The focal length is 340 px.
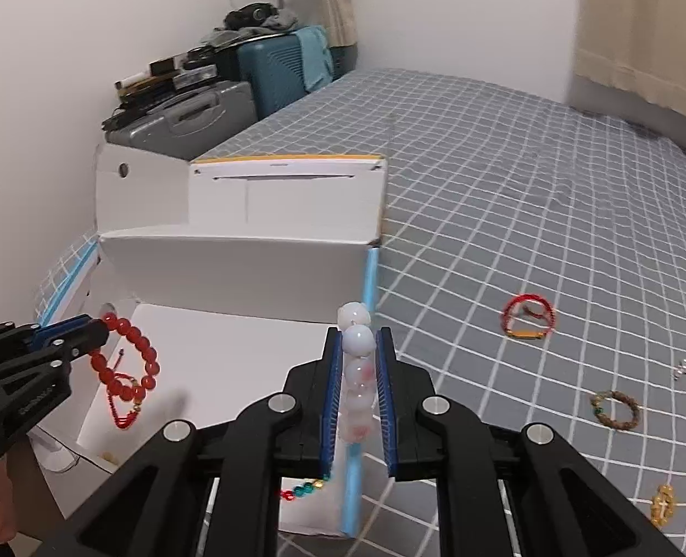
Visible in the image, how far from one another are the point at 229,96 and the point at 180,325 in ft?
2.537

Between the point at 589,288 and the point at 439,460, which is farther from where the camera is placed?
the point at 589,288

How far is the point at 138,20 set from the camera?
0.674 metres

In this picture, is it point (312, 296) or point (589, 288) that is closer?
point (312, 296)

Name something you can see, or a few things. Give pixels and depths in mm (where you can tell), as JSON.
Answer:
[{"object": "brown beaded ring", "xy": [618, 410]}, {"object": "grey checked bedsheet", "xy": [546, 184], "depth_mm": 600}]

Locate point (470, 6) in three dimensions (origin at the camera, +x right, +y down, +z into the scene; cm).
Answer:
(42.2, -91.3, 80.5)

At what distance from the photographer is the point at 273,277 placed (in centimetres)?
33.9

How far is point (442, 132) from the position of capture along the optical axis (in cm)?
79.6

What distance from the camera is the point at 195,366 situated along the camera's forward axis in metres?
0.352

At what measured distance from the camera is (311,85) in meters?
1.085

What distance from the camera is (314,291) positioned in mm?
344

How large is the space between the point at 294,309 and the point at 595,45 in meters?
1.077

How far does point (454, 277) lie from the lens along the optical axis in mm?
427

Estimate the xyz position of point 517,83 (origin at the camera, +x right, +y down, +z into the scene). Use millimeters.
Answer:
(596, -666, 905)

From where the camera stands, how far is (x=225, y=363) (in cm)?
35.4

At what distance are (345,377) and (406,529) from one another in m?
0.211

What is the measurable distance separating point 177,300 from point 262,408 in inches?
14.80

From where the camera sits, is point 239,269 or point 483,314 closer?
point 239,269
